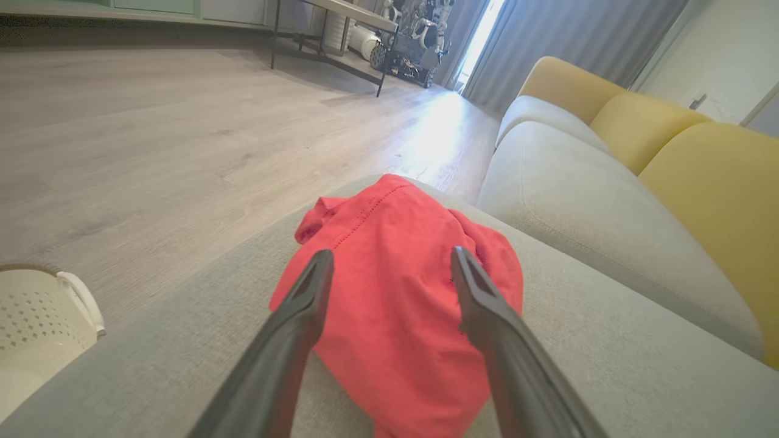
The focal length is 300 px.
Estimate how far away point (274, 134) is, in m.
1.178
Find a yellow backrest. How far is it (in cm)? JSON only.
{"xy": [709, 175], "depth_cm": 92.6}
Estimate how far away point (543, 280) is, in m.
0.320
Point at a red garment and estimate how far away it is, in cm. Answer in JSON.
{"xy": [404, 362], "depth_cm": 15.2}
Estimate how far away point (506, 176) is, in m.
0.813
